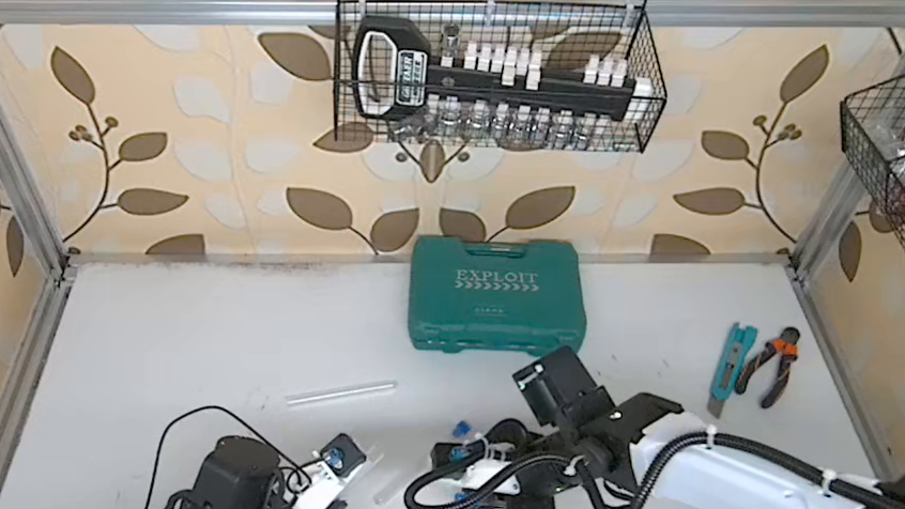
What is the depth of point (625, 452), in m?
0.643
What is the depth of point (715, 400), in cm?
106.4
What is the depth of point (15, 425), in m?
1.069
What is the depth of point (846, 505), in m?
0.500
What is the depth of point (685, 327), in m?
1.133
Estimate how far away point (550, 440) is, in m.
0.771
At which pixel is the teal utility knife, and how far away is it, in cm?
(740, 340), 111.7 cm
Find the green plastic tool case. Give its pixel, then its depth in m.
(540, 309), 1.110 m
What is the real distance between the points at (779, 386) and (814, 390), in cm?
6.2
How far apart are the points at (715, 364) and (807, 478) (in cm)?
61.0
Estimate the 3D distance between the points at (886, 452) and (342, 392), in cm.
74.0
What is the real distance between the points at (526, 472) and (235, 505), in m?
0.299
